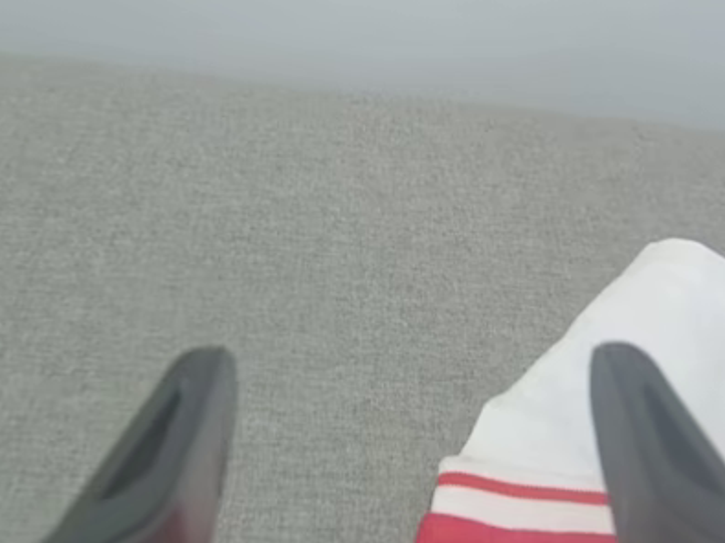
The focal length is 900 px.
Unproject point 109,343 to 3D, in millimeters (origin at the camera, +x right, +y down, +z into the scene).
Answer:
(-79, 23, 289)

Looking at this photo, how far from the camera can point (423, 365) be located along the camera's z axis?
0.949ft

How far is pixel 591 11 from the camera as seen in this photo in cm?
55.2

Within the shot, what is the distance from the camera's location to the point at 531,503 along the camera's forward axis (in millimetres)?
245

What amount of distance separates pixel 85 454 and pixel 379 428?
0.272 ft

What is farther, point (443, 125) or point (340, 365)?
point (443, 125)

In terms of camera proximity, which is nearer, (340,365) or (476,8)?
(340,365)

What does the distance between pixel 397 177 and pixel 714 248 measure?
132mm

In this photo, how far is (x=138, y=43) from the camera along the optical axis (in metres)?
0.592

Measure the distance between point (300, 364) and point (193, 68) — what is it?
0.362 m

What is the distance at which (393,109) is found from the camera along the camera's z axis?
42.9 centimetres

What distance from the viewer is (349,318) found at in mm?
303

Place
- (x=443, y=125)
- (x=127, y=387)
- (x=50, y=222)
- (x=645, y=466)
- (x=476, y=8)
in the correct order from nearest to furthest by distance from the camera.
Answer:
(x=645, y=466)
(x=127, y=387)
(x=50, y=222)
(x=443, y=125)
(x=476, y=8)

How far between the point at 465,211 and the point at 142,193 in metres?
0.124

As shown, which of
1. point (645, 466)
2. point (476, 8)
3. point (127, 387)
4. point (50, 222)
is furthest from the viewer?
point (476, 8)

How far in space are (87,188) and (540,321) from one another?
176 millimetres

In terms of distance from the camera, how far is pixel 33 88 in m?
0.416

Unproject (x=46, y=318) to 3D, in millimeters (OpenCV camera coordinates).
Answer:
(-100, 15, 295)

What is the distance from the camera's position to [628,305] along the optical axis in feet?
0.967

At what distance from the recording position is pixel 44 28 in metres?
0.591

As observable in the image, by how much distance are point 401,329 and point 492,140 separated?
14.0 centimetres

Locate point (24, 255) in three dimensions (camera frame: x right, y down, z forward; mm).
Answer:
(-114, -5, 318)
